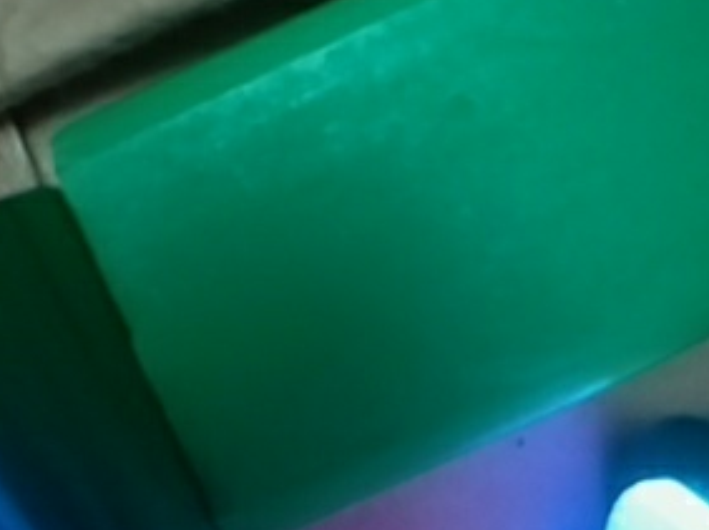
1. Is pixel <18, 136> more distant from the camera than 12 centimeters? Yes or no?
No.
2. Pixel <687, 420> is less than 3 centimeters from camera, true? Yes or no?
No.
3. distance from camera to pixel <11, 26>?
5.8 centimeters.
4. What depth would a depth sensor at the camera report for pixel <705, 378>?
6.7 centimeters.
